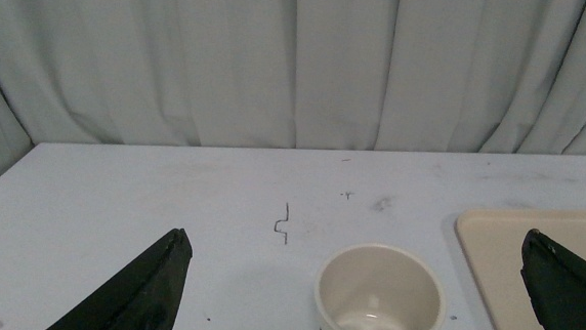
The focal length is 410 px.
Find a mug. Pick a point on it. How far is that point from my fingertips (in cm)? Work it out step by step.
Where the fingertips would meet: pixel (345, 232), depth ~ 10.2 cm
Mug: pixel (377, 318), depth ~ 37.8 cm
Ahead = object depth - fingertip depth = 37.8 - 10.2 = 27.6 cm
Right of the fingertips ~ 5.4 cm
Down from the fingertips ~ 13.8 cm
Straight-line distance = sqrt(ahead**2 + right**2 + down**2) = sqrt(27.6**2 + 5.4**2 + 13.8**2) = 31.3 cm
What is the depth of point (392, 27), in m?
0.497
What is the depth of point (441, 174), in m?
0.577
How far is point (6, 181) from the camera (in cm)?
54.8
